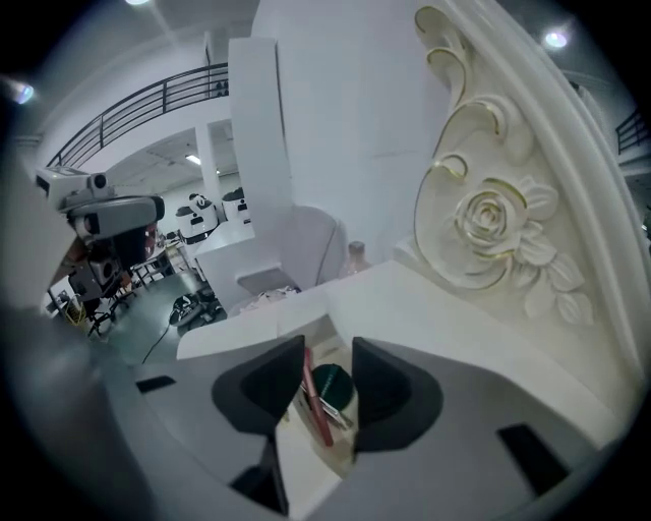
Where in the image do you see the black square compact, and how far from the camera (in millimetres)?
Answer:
I don't see the black square compact anywhere in the frame.
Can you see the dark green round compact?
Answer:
Yep
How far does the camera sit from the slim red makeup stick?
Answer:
126 millimetres
